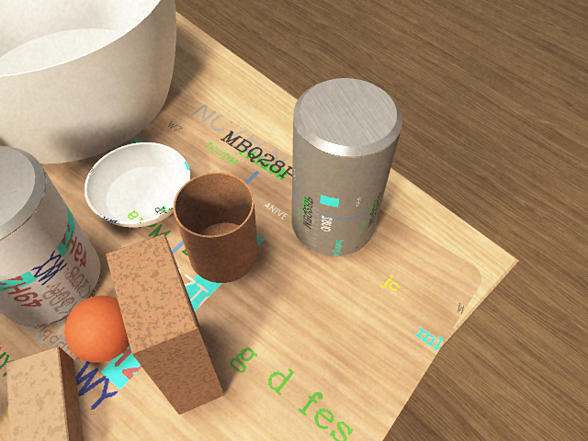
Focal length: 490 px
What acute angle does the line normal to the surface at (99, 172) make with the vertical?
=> Roughly 68°
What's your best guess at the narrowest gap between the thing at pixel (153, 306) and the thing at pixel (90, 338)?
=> Roughly 1.0 centimetres
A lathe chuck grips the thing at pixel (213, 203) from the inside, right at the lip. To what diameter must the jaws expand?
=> Roughly 5.1 centimetres
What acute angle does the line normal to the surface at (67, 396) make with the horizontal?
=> Roughly 2°
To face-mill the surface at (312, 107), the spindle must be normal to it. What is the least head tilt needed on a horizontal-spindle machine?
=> Roughly 90°
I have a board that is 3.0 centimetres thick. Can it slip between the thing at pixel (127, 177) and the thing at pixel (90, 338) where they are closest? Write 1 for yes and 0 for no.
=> 1
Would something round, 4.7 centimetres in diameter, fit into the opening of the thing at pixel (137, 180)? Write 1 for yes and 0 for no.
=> 1
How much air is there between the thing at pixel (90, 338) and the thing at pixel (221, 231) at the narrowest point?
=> Roughly 5.3 centimetres
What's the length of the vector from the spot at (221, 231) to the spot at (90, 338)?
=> Roughly 12.6 centimetres
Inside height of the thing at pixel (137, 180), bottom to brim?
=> Roughly 1.8 centimetres
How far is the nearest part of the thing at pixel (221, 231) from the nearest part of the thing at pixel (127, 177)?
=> Roughly 1.8 centimetres
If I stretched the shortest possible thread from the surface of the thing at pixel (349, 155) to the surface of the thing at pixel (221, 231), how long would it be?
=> Roughly 3.0 centimetres
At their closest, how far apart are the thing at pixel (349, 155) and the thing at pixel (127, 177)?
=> Roughly 8.2 centimetres
